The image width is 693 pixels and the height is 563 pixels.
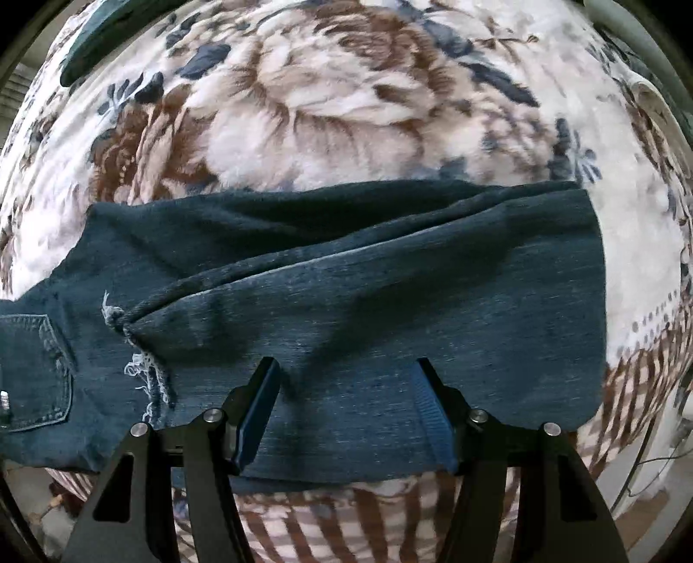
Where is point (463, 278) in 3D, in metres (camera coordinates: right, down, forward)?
(0.063, -0.008, 0.133)

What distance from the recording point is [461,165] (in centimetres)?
16.5

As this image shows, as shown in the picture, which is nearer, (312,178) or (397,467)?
(397,467)

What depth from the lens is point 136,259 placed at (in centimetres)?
14.6

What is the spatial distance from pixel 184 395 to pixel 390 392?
130mm

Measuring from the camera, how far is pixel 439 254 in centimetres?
12.7

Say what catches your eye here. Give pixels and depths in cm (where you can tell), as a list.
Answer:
- floral blanket [325, 108]: 16.8 cm
- back pocket [34, 372]
- dark cloth [113, 34]

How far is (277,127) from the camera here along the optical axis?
0.556ft

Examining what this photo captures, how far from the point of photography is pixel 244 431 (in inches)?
2.98

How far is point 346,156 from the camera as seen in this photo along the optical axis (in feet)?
0.555

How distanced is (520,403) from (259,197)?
0.202 metres

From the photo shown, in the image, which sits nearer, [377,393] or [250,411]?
[250,411]

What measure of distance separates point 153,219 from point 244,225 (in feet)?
0.241

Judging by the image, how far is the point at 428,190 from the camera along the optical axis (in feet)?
0.466

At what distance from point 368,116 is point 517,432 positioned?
0.689ft

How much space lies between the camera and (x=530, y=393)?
129 millimetres

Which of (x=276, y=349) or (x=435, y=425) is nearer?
(x=435, y=425)

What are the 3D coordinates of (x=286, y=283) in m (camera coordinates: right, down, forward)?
(-0.029, -0.005, 0.128)
